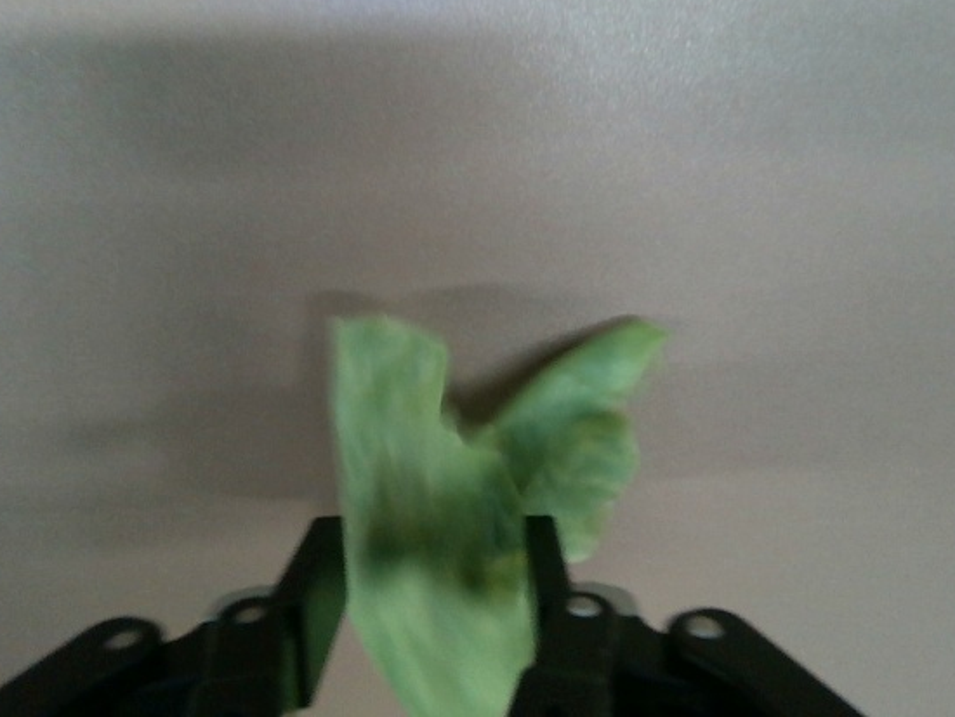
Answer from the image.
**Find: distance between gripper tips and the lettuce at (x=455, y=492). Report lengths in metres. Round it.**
0.02 m.

